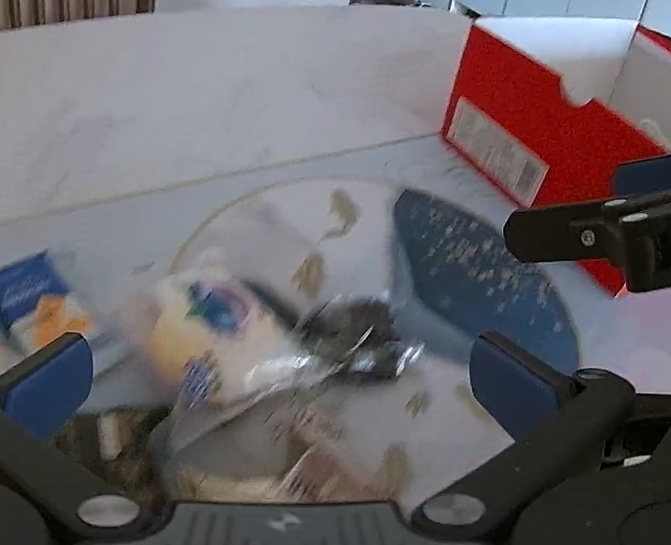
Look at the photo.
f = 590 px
How far does the point at (144,167) lie from the point of view of this shot? Answer: about 0.389 m
camera to the point at (178,155) distance pls Answer: about 0.406 m
Which one's further back, the point at (592,249) or the point at (496,154)? Answer: the point at (496,154)
Looking at this photo, what's the depth of the point at (573,431)? Answer: about 0.081 m
What's the length of the vector from the point at (178,155) to the point at (110,175)? Answer: about 0.054 m
